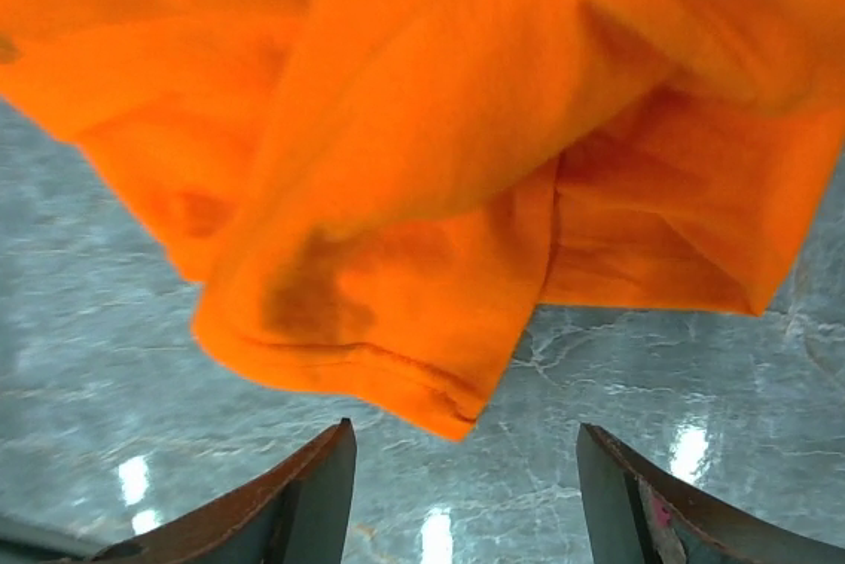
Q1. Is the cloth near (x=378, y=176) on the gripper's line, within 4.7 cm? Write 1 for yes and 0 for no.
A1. 0

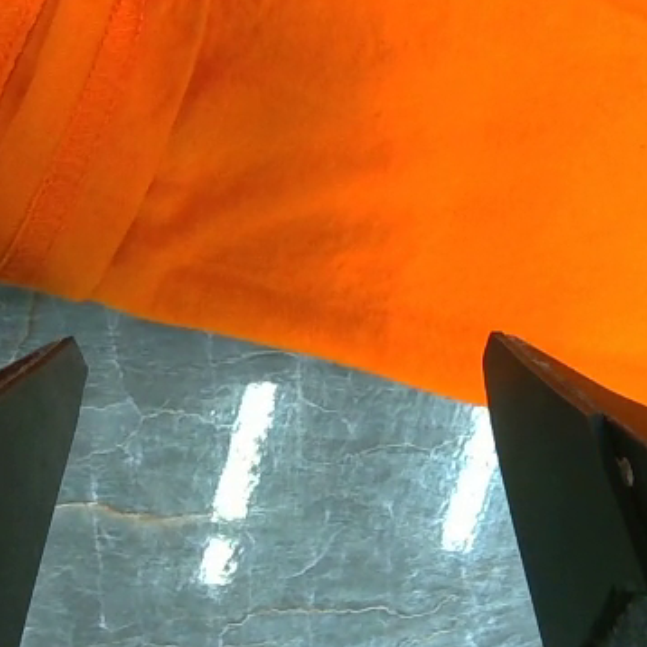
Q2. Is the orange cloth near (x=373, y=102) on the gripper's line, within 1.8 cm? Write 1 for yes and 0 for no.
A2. 0

